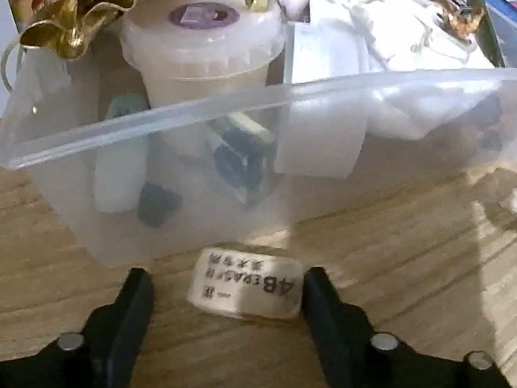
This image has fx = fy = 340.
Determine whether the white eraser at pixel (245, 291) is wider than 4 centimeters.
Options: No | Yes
No

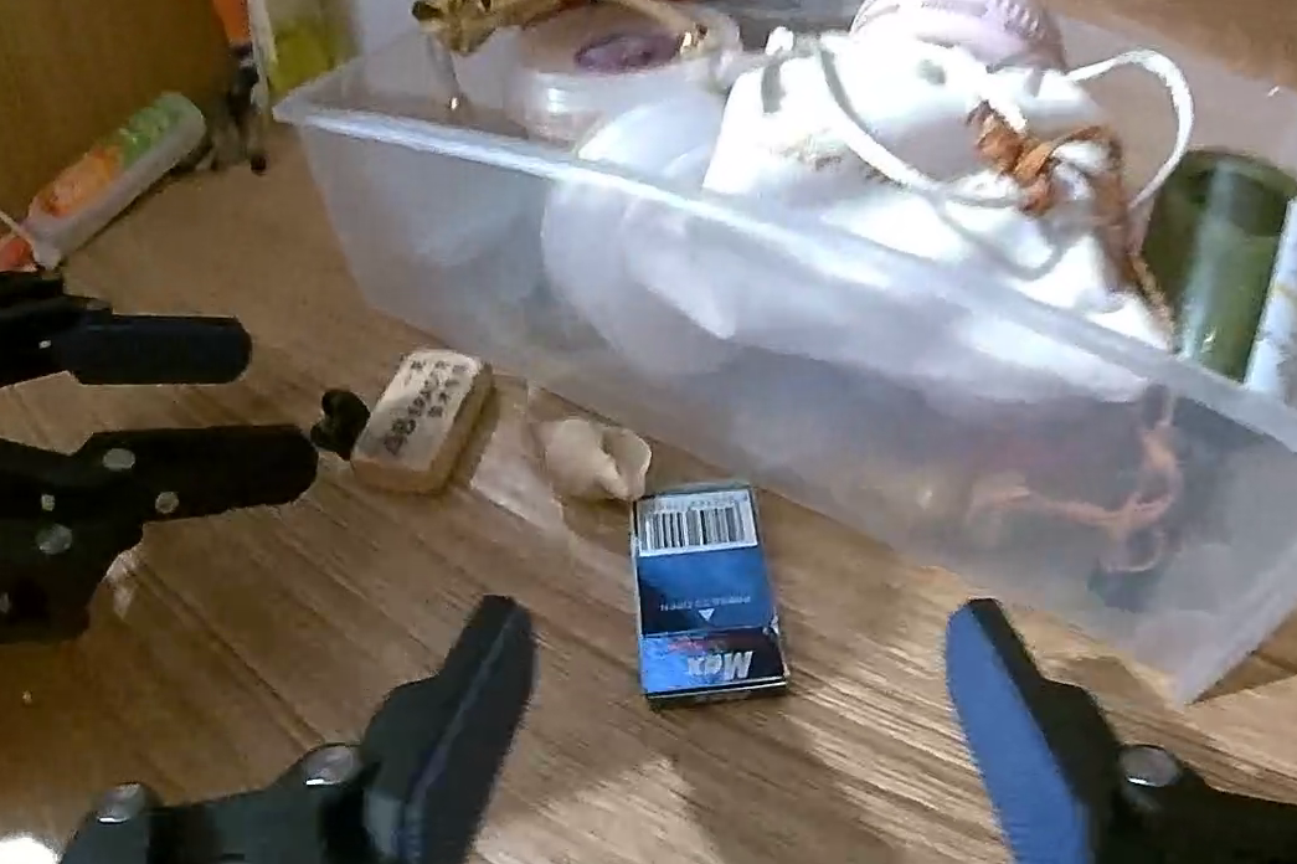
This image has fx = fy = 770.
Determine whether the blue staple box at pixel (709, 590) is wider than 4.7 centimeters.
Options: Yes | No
No

